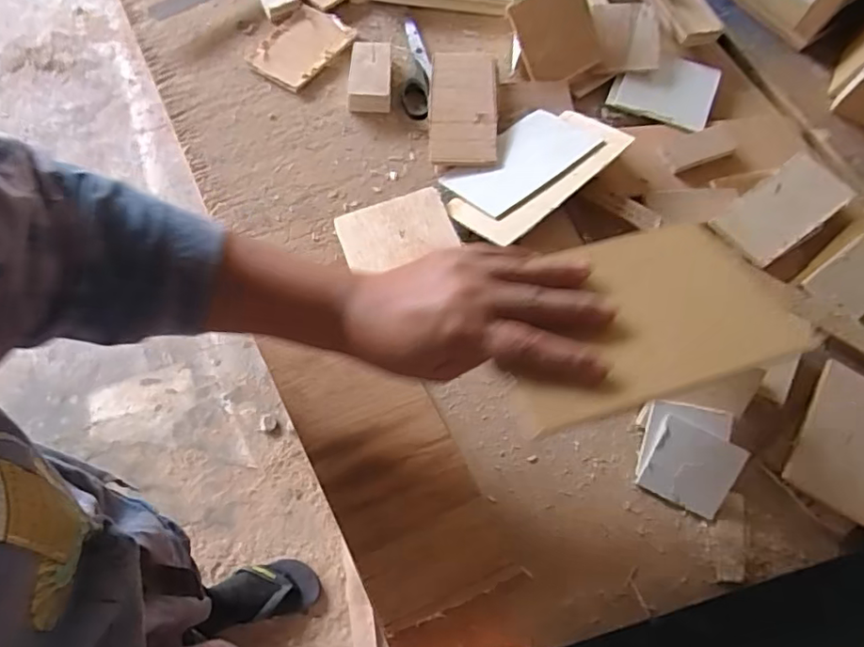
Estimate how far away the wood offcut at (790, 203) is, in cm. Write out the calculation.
Edge pixels: (733, 247), (832, 173)
Physical size ≈ 10.3 cm
Apparent size = √((832 − 733)² + (247 − 173)²) = 124 px
Focal length ≈ 570 px
Distance = focal length × physical size / apparent size = 570 × 10.3 / 124 = 47.3 cm
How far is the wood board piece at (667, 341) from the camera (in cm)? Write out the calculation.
Edge pixels: (525, 408), (804, 320)
Physical size ≈ 17.2 cm
Apparent size = √((804 − 525)² + (408 − 320)²) = 293 px
Distance = focal length × physical size / apparent size = 570 × 17.2 / 293 = 33.5 cm
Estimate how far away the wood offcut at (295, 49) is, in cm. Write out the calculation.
Edge pixels: (265, 79), (336, 16)
Physical size ≈ 9.1 cm
Apparent size = √((336 − 265)² + (79 − 16)²) = 95 px
Distance = focal length × physical size / apparent size = 570 × 9.1 / 95 = 54.6 cm
